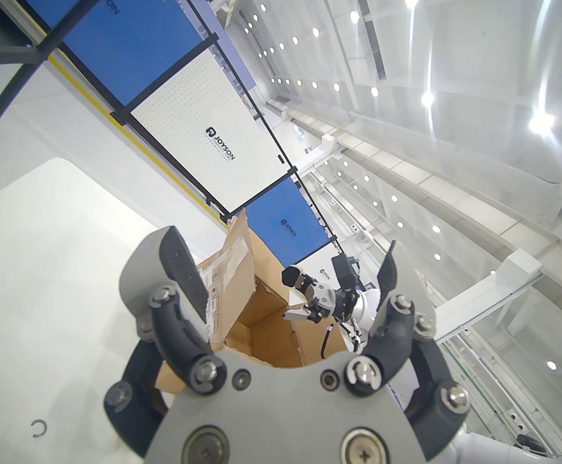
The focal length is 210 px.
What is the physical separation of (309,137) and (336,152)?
1242 millimetres

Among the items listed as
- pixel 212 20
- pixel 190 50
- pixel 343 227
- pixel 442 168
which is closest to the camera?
pixel 190 50

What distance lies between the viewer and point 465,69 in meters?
3.829

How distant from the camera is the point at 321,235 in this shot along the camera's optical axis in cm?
347.7

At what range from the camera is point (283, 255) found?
11.540 feet

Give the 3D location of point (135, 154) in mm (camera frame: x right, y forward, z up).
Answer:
(-1408, 1884, 719)

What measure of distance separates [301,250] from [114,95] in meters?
2.979

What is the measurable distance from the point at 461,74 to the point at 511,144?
178.5 cm

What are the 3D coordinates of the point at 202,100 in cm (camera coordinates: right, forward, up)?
(-84.7, 202.9, 130.6)

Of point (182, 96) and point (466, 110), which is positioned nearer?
point (182, 96)

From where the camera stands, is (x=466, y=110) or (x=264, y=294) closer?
(x=264, y=294)

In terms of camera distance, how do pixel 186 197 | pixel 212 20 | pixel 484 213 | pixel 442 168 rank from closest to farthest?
pixel 186 197 < pixel 212 20 < pixel 484 213 < pixel 442 168

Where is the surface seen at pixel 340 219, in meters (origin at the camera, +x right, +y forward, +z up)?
(1.924, 7.586, 0.446)

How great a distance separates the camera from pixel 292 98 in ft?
28.740

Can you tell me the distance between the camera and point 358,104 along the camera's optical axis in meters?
6.923

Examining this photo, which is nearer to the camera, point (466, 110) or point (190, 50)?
point (190, 50)

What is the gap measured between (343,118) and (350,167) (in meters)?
1.867

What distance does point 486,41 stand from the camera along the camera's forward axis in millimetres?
3175

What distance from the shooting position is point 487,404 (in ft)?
17.162

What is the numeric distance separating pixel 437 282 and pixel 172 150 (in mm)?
7810

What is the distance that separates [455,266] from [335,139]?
6050 millimetres

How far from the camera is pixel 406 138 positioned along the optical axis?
623.3 centimetres

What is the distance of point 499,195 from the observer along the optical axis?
15.889 ft
